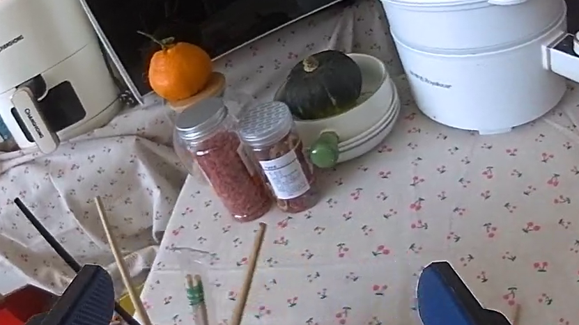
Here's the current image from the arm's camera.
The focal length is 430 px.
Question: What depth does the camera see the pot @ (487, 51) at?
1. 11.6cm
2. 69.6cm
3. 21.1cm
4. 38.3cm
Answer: 4. 38.3cm

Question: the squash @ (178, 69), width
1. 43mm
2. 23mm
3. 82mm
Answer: 3. 82mm

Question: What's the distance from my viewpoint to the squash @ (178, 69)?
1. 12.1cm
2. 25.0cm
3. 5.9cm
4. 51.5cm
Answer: 4. 51.5cm

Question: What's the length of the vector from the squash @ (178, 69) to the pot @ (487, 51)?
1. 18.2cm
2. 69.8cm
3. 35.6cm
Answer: 3. 35.6cm

